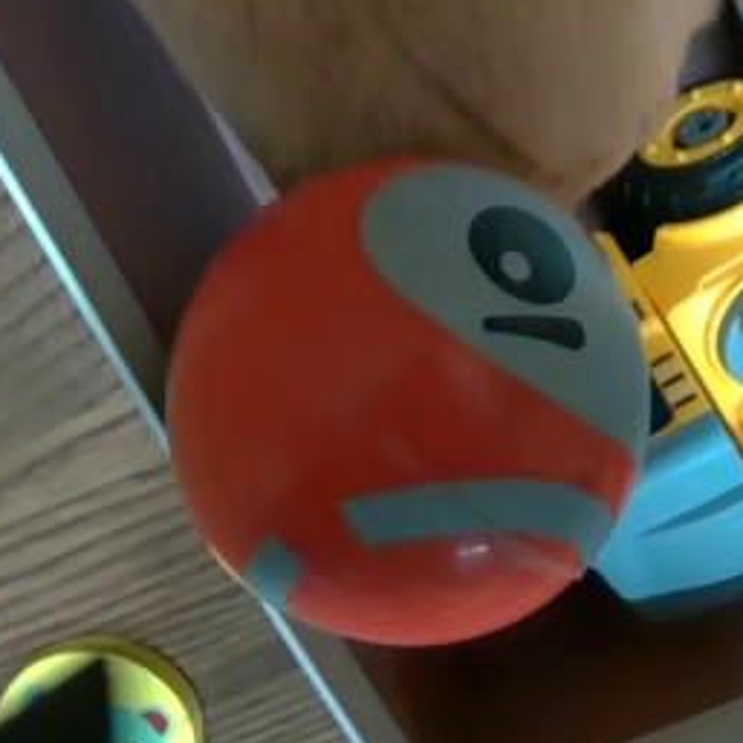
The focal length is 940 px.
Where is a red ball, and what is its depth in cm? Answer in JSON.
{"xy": [409, 411], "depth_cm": 9.2}
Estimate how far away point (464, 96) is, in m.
0.121
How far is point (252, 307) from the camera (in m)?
0.098
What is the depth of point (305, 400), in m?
0.093
